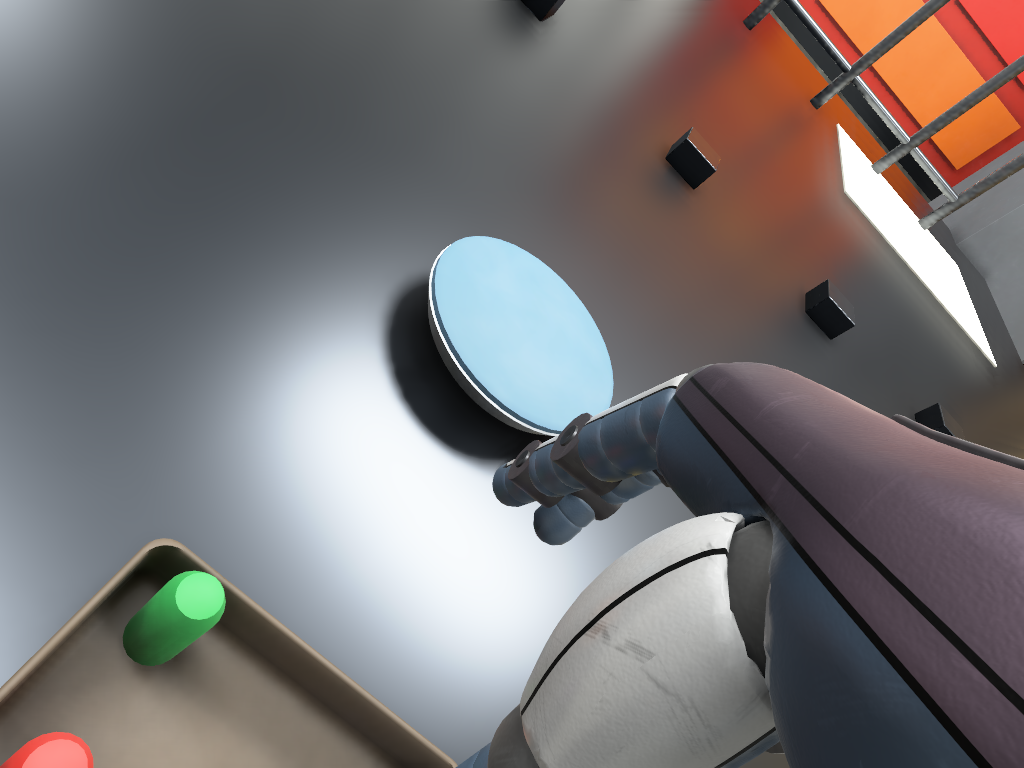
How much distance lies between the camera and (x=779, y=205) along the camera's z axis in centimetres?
120.8

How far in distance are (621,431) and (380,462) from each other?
27.1 centimetres

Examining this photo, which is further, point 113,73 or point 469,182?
point 469,182

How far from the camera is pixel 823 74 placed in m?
3.47

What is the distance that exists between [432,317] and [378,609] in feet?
0.58

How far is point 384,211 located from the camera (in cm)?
49.8

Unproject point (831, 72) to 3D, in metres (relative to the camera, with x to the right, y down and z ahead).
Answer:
(1.577, -1.537, 3.423)

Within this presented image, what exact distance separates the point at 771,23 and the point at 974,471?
8.889 feet

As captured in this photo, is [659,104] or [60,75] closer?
[60,75]

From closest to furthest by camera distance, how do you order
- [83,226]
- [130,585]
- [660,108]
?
[130,585]
[83,226]
[660,108]

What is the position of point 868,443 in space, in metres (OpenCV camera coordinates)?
(0.038, 0.006, 0.074)

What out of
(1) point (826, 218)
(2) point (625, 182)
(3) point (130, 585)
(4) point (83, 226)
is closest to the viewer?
(3) point (130, 585)

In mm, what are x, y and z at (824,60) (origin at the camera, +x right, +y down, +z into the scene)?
(1534, -1588, 3405)

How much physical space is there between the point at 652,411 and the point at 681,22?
61.32 inches

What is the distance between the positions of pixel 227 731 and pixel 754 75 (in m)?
1.79

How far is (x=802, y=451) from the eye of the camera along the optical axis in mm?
78

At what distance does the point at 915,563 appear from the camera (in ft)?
0.19

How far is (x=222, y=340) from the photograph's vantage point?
0.36 meters

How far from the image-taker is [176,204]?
1.259 feet

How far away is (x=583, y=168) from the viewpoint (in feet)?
2.48

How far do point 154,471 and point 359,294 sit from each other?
0.578ft

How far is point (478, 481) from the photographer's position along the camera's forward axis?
0.42 metres

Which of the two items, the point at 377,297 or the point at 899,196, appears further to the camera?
the point at 899,196
